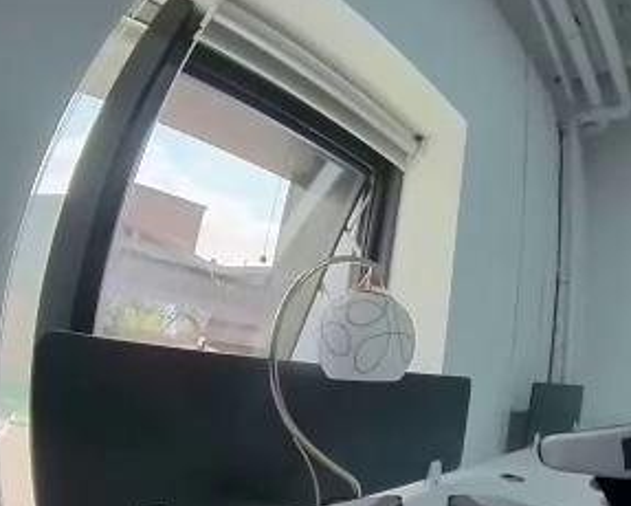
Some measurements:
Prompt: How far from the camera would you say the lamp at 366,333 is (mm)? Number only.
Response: 364

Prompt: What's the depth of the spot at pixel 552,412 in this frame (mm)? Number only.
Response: 961

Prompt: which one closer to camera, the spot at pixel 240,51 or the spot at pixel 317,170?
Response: spot at pixel 240,51

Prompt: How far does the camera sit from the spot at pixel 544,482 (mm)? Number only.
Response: 544

